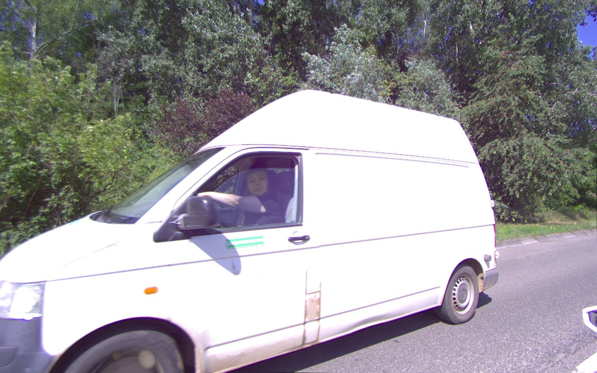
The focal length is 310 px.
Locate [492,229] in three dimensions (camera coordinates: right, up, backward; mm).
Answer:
(2432, -497, -3879)

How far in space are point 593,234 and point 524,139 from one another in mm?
4617

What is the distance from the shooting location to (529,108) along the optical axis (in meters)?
16.1

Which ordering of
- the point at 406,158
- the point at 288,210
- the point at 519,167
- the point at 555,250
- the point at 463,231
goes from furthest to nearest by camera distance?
the point at 519,167, the point at 555,250, the point at 463,231, the point at 406,158, the point at 288,210

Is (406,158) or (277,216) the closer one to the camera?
(277,216)

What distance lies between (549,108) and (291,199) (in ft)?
62.4

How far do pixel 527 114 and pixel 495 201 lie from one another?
16240mm

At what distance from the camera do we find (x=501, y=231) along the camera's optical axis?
4.00 metres

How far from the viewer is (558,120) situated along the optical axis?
16.0 meters

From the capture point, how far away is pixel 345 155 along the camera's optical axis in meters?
2.83

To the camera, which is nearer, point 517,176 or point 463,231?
point 463,231

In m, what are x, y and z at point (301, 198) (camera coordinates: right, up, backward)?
(0.01, -0.08, -2.53)

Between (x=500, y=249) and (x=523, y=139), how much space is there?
1291 cm

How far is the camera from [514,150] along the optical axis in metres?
14.6

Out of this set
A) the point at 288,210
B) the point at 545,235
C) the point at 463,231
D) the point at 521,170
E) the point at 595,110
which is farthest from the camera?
the point at 595,110

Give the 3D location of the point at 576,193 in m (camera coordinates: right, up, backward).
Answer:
(24.41, -0.39, -27.14)

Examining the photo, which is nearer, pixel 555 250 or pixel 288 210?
pixel 288 210

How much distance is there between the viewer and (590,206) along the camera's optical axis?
2617cm

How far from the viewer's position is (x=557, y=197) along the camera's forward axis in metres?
23.9

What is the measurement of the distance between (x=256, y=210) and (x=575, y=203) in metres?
28.7

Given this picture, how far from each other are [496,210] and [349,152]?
8.18ft

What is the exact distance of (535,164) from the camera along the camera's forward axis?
13.8 metres

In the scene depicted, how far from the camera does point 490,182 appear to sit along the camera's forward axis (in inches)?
162
